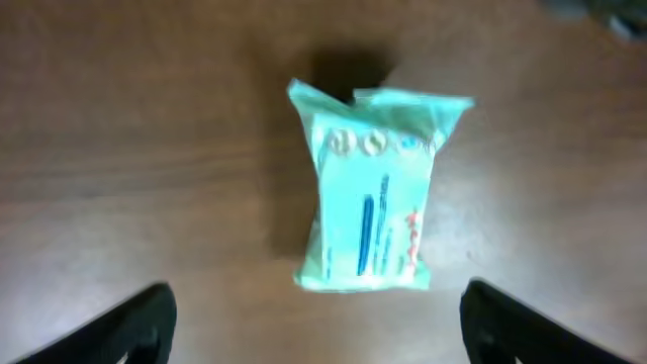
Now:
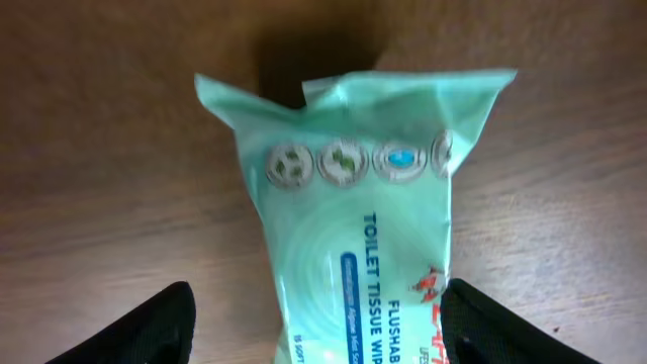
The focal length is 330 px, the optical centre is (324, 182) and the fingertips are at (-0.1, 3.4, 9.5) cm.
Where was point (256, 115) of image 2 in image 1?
[324, 107]
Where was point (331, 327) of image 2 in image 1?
[351, 241]
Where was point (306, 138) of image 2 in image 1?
[353, 125]
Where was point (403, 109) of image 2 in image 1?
[413, 114]
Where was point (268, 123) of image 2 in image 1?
[331, 113]
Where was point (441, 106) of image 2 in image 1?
[432, 115]
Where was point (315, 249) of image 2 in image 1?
[350, 193]
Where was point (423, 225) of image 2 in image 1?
[414, 185]
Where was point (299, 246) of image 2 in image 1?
[340, 190]
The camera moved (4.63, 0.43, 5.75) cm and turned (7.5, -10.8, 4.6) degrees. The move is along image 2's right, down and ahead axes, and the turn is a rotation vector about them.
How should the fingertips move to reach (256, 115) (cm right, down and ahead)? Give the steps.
Same point in image 1: (324, 107)
Lens distortion: small
Without the rotation = (324, 107) rotated by (-7.5, 10.8, -4.6) degrees = (382, 148)
Parallax in x = 382 - 256 = 126 px
Pixels from centre = 382 - 324 = 58 px
Depth = (focal length * move right - pixels from centre * move ahead) / parallax = (330 * 4.63 - 58 * 5.75) / 126 = (1527.9 - 333.5) / 126 = 1194.4 / 126 = 9.5 cm
Right of the camera = (x - centre x) * depth / focal length = (256 - 324) * 9.5 / 330 = -2.0 cm
Down from the camera = (y - centre y) * depth / focal length = (115 - 182) * 9.5 / 330 = -1.9 cm
Offset = (right, down, depth) - fingertips = (-2.0, -1.9, 9.5) - (-0.1, 3.4, 9.5) = (-1.9, -5.3, 0.0) cm
If I closed now, would that point be between the fingertips? no
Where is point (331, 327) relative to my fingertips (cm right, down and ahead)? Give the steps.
Same point in image 1: (351, 241)
Lens distortion: small
Without the rotation = (351, 241) rotated by (-7.5, 10.8, -4.6) degrees = (424, 285)
Parallax in x = 424 - 331 = 93 px
Pixels from centre = 424 - 324 = 100 px
Depth = (focal length * move right - pixels from centre * move ahead) / parallax = (330 * 4.63 - 100 * 5.75) / 93 = (1527.9 - 575) / 93 = 952.9 / 93 = 10.2 cm
Right of the camera = (x - centre x) * depth / focal length = (331 - 324) * 10.2 / 330 = 0.2 cm
Down from the camera = (y - centre y) * depth / focal length = (327 - 182) * 10.2 / 330 = 4.5 cm
Offset = (right, down, depth) - fingertips = (0.2, 4.5, 10.2) - (-0.1, 3.4, 9.5) = (0.3, 1.1, 0.7) cm
If I closed now, would that point be between the fingertips? maybe
